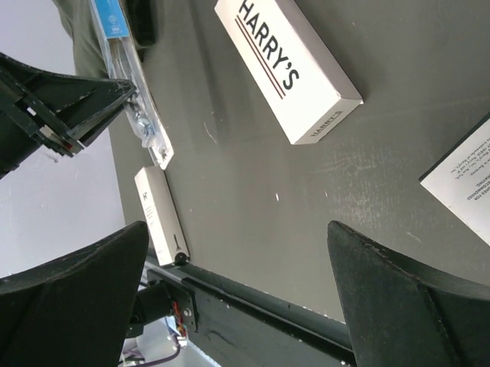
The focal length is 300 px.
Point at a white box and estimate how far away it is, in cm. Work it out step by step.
Position in the image: (310, 95)
Edges: (254, 78), (321, 40)
Span in the image = sqrt((321 - 254)^2 + (78 - 40)^2) = 77 px
Actual span ≈ 6.2 cm
Distance from the camera = focal length * actual span / span in the image = 300 * 6.2 / 77 = 24.2 cm
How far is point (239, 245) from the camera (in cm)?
38.4
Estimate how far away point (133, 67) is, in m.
0.299
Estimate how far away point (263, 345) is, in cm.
37.4
